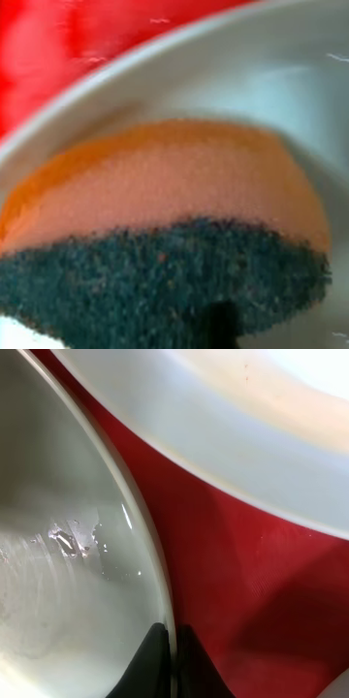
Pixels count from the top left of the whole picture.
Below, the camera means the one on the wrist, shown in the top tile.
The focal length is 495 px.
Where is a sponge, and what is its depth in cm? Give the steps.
Position in the image: (157, 205)
Endpoints: (55, 337), (285, 145)
Span in the image = √((285 − 55)² + (337 − 145)²) = 300 px
True span ≈ 5.0 cm
Distance = focal length × true span ÷ span in the image = 495 × 5.0 ÷ 300 = 8.2 cm
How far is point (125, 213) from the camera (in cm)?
7.5
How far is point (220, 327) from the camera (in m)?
0.074
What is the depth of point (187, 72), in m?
0.086
